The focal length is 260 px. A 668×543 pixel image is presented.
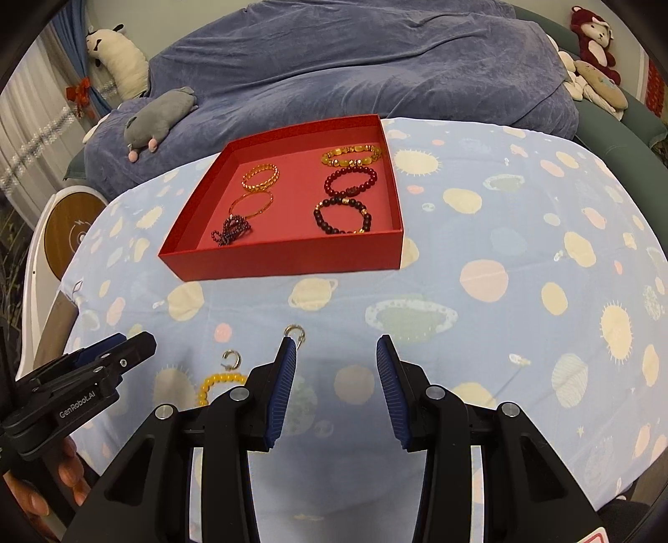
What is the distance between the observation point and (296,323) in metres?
0.22

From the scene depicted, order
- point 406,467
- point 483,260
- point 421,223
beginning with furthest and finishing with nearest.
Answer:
1. point 421,223
2. point 483,260
3. point 406,467

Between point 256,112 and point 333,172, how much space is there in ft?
2.19

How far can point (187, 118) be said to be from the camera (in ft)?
2.82

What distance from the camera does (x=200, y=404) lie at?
185 mm

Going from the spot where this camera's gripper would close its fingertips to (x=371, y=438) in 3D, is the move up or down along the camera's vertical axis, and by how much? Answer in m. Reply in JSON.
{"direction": "down", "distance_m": 0.073}

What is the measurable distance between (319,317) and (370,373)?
0.06 m

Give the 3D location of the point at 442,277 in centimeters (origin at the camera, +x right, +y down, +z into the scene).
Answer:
(9.4, -0.4, 21.4)

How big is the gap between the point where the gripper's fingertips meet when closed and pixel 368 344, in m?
0.07

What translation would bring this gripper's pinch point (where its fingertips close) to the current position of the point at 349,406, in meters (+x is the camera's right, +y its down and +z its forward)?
(0.009, 0.054, 0.043)

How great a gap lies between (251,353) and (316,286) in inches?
3.26

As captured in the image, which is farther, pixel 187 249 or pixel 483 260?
pixel 187 249

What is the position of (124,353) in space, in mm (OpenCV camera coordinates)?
(-137, 47, 121)

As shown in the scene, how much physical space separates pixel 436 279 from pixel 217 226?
0.880ft

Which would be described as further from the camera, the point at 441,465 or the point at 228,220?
the point at 228,220

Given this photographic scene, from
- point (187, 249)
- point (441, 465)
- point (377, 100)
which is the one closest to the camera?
point (441, 465)

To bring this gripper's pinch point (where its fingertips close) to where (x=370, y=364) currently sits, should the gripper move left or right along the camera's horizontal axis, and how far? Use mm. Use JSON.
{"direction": "right", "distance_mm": 25}

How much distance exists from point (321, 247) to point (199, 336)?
14.8 centimetres

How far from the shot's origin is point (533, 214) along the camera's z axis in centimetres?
23.2

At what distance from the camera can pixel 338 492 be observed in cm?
13.7

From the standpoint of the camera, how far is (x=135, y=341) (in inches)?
5.40

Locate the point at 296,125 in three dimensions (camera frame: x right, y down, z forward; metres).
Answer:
(-0.058, -0.232, 0.333)

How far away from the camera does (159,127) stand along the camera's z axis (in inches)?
30.04

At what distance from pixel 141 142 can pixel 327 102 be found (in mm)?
820

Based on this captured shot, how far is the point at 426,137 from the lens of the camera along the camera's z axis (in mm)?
348

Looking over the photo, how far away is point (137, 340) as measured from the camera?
139 mm

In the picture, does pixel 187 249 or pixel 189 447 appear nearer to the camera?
pixel 189 447
